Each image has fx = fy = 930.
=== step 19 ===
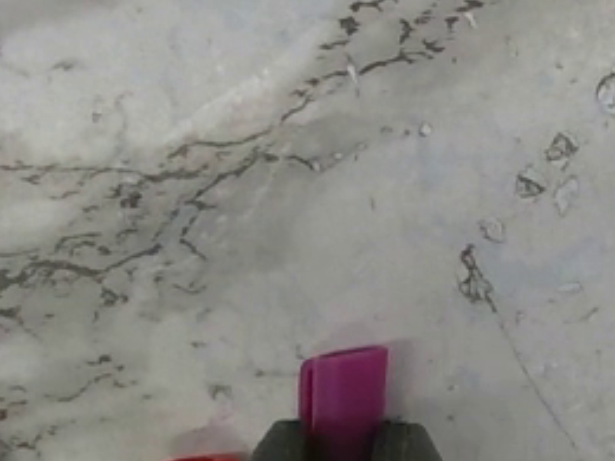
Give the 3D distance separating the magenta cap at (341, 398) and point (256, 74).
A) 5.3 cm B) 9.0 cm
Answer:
A
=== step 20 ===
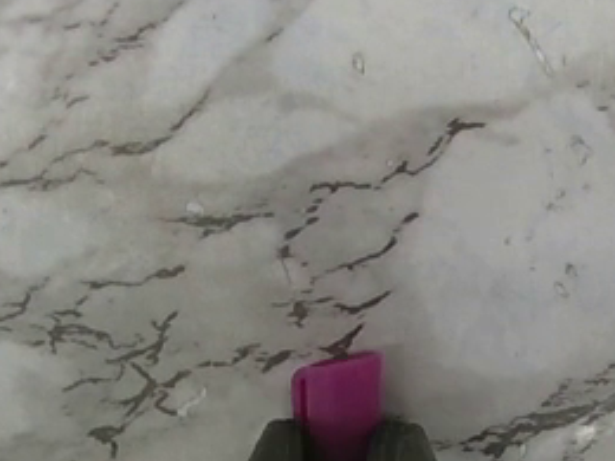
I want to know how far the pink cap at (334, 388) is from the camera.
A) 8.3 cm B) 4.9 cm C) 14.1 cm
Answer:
C
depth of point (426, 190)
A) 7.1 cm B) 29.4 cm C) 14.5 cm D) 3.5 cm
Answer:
C
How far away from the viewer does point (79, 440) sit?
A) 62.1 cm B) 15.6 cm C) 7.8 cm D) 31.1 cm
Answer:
B
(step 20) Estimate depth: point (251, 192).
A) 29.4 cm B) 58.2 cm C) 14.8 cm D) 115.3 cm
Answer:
C
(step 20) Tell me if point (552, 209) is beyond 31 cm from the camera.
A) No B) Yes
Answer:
A
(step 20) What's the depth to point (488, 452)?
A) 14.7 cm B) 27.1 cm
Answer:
A
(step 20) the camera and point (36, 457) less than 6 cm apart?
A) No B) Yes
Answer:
A
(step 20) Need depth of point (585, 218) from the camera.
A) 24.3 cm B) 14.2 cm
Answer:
B
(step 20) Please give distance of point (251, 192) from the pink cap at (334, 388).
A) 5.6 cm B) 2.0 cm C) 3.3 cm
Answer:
C
